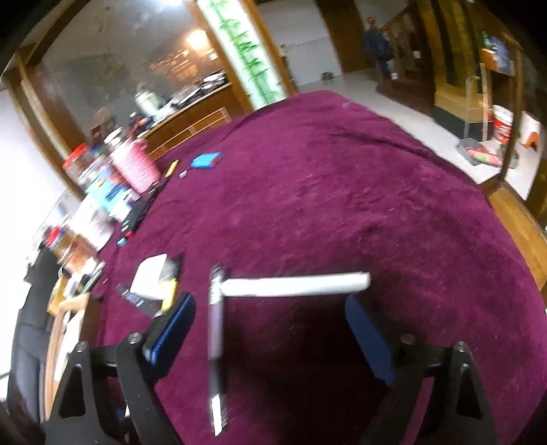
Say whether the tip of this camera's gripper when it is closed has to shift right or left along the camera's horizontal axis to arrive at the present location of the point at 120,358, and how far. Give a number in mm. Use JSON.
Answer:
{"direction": "left", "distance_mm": 56}

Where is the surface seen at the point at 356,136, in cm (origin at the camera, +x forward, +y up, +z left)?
(26.8, 14.8, -12.9)

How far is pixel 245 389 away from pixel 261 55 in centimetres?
137.9

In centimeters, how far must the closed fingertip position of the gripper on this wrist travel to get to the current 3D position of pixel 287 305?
3.6

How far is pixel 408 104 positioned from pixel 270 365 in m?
2.716

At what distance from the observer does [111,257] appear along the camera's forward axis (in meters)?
0.342

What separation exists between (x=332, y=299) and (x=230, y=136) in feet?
1.502

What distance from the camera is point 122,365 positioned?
0.162ft

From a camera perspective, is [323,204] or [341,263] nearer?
[341,263]

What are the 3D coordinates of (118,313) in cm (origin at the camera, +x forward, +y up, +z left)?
(22.9, -11.1, 21.7)

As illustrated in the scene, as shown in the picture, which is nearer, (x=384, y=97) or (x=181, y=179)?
(x=181, y=179)

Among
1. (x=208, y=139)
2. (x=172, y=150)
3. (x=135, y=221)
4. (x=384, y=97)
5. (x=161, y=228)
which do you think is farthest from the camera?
(x=384, y=97)

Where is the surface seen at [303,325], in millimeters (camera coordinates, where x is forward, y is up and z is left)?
(142, -66, -24)

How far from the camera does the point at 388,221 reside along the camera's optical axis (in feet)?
0.544

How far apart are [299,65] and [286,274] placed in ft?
14.938

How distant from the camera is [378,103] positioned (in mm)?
1917

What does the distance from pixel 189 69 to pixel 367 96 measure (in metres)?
2.363

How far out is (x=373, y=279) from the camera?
0.142 m

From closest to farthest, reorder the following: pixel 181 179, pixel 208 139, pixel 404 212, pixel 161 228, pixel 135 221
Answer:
pixel 404 212, pixel 161 228, pixel 135 221, pixel 181 179, pixel 208 139

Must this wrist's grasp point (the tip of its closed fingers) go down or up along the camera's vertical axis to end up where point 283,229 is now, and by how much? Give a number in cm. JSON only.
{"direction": "up", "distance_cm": 4.3}

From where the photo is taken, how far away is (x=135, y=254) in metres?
0.303

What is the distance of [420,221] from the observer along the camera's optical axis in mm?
151

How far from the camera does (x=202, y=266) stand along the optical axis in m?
0.222

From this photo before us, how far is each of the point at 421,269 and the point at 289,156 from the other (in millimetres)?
240

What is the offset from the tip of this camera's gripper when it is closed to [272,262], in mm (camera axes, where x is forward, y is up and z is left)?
(61, 12, -1)

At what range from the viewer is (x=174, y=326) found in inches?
3.27
